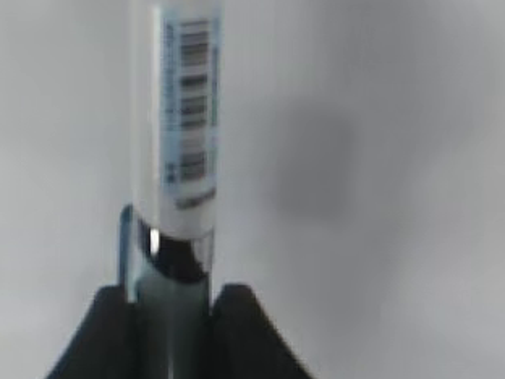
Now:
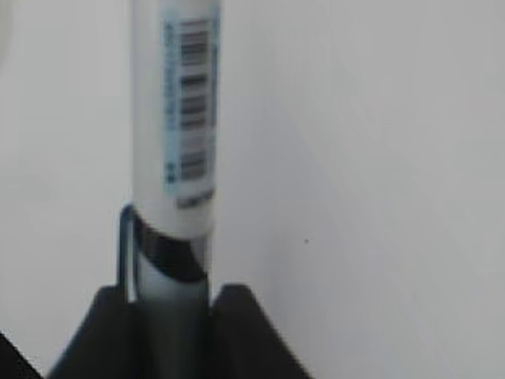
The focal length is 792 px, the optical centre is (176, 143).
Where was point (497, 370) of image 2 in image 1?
out of view
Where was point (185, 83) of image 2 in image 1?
moved
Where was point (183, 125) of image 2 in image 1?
moved
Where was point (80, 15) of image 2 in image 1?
[95, 57]
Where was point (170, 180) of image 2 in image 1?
moved
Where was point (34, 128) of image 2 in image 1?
[4, 324]
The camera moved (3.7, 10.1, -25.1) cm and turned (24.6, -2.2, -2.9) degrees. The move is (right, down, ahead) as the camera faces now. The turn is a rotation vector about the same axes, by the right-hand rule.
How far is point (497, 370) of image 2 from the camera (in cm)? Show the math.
In image 1: out of view, so can't triangulate
Depth ≈ 35.4 cm
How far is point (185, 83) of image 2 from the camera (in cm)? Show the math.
In image 1: it moved, so can't triangulate
Depth ≈ 9.4 cm
